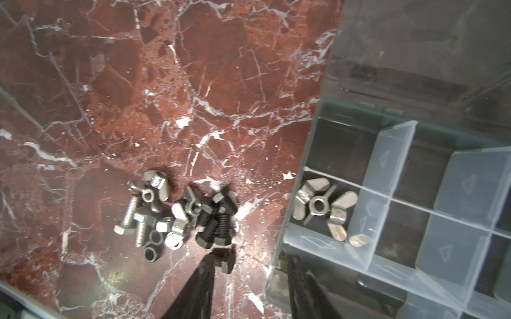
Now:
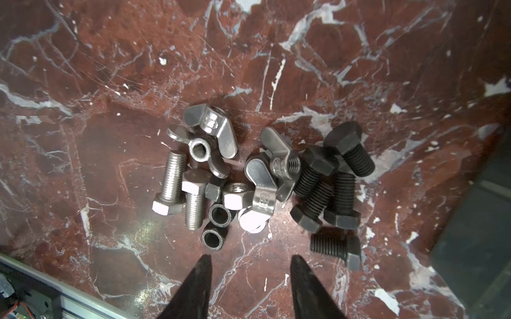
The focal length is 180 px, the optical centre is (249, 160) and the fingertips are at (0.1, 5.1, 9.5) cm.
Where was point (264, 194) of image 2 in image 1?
[179, 223]
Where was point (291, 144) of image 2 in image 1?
[200, 195]
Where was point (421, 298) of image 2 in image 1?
[274, 299]
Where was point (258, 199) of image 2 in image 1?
[175, 226]
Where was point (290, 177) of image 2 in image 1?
[193, 215]
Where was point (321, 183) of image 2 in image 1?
[211, 219]
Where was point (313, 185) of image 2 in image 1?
[208, 220]
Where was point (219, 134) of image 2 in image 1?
[159, 187]
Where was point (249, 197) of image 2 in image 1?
[171, 224]
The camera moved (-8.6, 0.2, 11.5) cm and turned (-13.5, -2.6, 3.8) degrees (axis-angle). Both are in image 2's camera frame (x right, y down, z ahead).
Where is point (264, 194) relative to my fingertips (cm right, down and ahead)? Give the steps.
Same point in image 1: (179, 223)
Lens distortion: small
With the camera's turn undone = (179, 223) rotated by (13.5, 2.6, -3.8) degrees = (194, 182)
Parallax in x = 194 - 264 = -70 px
Pixels from centre = 194 - 249 = -55 px
Depth = (focal length * move right - pixels from centre * move ahead) / parallax = (180 * (-8.6) - (-55) * 11.5) / (-70) = (-1548 - (-632.5)) / (-70) = -915.5 / (-70) = 13.1 cm
Right of the camera ~ 1.1 cm
Down from the camera ~ 2.3 cm
From the fingertips = (right, down, depth) - fingertips = (1.1, 2.3, 13.1) - (0.1, 5.1, 9.5) = (1.0, -2.8, 3.6) cm
If I closed now, would that point be between the fingertips? no
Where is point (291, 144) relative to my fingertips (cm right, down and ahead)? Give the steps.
Same point in image 1: (200, 195)
Lens distortion: small
With the camera's turn undone = (200, 195) rotated by (13.5, 2.6, -3.8) degrees = (211, 155)
Parallax in x = 211 - 291 = -80 px
Pixels from centre = 211 - 249 = -38 px
Depth = (focal length * move right - pixels from centre * move ahead) / parallax = (180 * (-8.6) - (-38) * 11.5) / (-80) = (-1548 - (-437)) / (-80) = -1111 / (-80) = 13.9 cm
Right of the camera = (x - centre x) * depth / focal length = (291 - 249) * 13.9 / 180 = 3.2 cm
Down from the camera = (y - centre y) * depth / focal length = (144 - 160) * 13.9 / 180 = -1.2 cm
From the fingertips = (right, down, depth) - fingertips = (3.2, -1.2, 13.9) - (0.1, 5.1, 9.5) = (3.1, -6.3, 4.4) cm
If I closed now, would that point be between the fingertips? no
